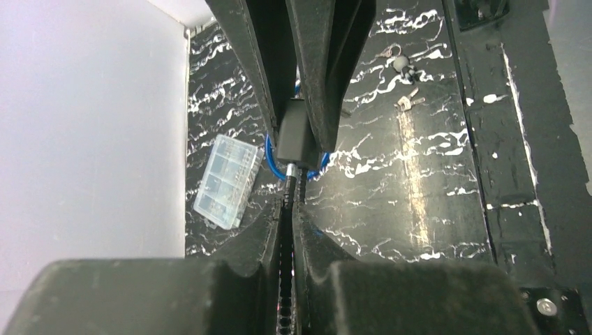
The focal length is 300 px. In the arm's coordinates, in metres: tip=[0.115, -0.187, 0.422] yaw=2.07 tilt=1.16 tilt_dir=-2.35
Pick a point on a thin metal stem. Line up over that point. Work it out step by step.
Thin metal stem: at (290, 178)
Spot straight below the gripper: (426, 222)
Error right in the picture ~ 0.005 m (measured parallel to the ground, though from here the point appears left of the landing spot)
Error up in the picture ~ 0.012 m
Picture right, in the arm's axes = (cos(yaw), sin(yaw)) = (cos(2.07), sin(2.07)) = (-0.479, 0.878)
Picture up, in the arm's axes = (-sin(yaw), cos(yaw)) = (-0.878, -0.479)
Move = error right * picture right + error up * picture up = 0.005 * (-0.479, 0.878) + 0.012 * (-0.878, -0.479) = (-0.013, -0.001) m
Target = tip + move = (0.115, -0.187) + (-0.013, -0.001) = (0.102, -0.188) m
Length of the move = sqrt((-0.013)**2 + (-0.001)**2) = 0.013 m
Lined up to begin with (within 0.02 m)? 0.013 < 0.02, so yes
